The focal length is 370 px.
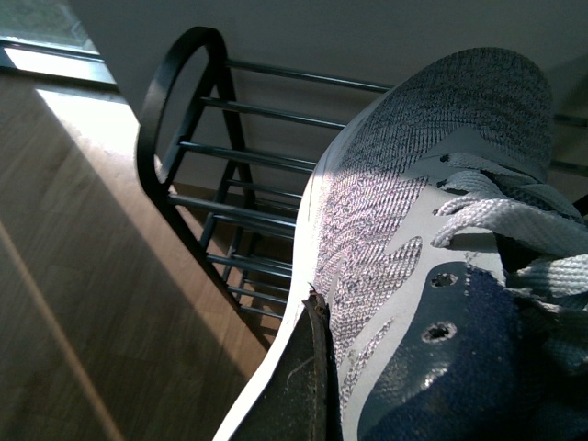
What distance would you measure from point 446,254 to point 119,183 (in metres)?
0.914

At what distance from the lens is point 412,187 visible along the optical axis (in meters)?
0.104

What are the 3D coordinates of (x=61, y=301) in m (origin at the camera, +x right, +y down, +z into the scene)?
(-0.471, 0.154, 0.737)

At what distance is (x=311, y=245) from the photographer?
0.396ft

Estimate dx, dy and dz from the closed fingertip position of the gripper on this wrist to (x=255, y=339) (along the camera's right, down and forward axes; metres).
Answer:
(-0.082, 0.199, 0.607)

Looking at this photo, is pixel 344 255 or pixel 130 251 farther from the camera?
pixel 130 251

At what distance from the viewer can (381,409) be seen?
59 mm

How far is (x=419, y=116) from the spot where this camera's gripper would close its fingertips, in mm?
81

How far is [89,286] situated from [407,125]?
78.9 centimetres

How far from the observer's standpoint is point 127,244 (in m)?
0.794

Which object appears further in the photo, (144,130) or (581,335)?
(144,130)

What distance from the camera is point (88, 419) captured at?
25.40 inches

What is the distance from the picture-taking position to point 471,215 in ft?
0.252

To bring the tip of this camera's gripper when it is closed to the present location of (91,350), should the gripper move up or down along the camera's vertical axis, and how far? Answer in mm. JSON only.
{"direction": "down", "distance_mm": 218}

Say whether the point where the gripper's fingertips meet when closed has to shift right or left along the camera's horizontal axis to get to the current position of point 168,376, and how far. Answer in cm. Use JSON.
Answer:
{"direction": "left", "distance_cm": 24.1}

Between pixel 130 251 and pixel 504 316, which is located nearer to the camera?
pixel 504 316

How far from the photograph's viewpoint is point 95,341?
703mm

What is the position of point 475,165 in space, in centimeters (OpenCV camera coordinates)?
(5.3, -1.7, 10.7)

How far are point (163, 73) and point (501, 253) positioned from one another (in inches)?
9.93

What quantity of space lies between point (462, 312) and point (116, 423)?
29.57 inches

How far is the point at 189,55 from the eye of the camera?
0.279 meters

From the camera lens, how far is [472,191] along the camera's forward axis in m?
0.090

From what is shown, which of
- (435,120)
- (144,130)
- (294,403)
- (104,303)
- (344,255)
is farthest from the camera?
(104,303)

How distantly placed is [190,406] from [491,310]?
2.299 ft

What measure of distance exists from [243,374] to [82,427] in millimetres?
294

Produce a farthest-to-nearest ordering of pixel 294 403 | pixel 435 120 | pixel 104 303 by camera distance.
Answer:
pixel 104 303
pixel 435 120
pixel 294 403

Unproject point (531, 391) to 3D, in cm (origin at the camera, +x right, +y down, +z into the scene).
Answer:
(4.0, 2.8, 6.1)
